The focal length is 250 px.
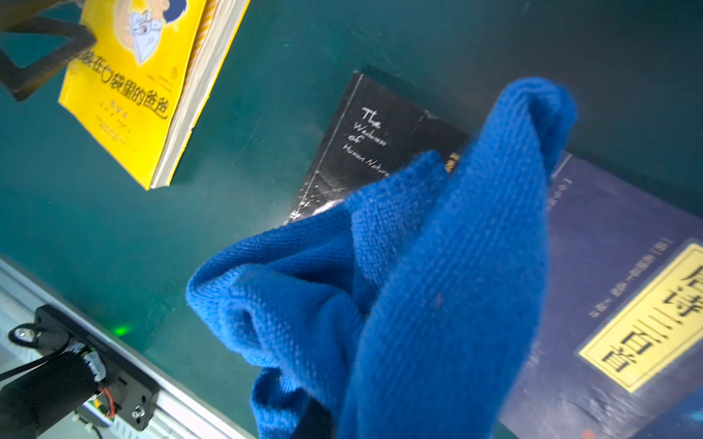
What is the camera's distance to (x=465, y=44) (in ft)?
0.58

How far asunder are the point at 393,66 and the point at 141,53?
210 mm

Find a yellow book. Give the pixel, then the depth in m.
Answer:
[129,86], 0.213 m

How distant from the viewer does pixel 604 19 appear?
0.510 ft

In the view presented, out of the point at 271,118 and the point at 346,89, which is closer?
the point at 346,89

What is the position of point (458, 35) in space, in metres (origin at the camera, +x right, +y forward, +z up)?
(0.079, 0.176, 0.119)

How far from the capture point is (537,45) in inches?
6.53

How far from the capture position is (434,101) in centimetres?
18.5

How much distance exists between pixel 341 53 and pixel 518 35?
125mm

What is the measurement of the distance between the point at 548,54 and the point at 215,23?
24.8 centimetres

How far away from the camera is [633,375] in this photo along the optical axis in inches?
6.77

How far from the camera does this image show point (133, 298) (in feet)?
0.96

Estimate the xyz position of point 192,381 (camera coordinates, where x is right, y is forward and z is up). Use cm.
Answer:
(-18.5, 29.1, -18.3)

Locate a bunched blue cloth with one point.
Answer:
(418,284)

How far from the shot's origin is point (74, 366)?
0.28 m

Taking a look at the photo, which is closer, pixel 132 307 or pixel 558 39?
pixel 558 39

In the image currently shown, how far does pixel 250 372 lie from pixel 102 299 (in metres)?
0.21

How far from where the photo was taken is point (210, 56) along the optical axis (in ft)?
0.68

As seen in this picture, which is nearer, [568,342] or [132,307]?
[568,342]
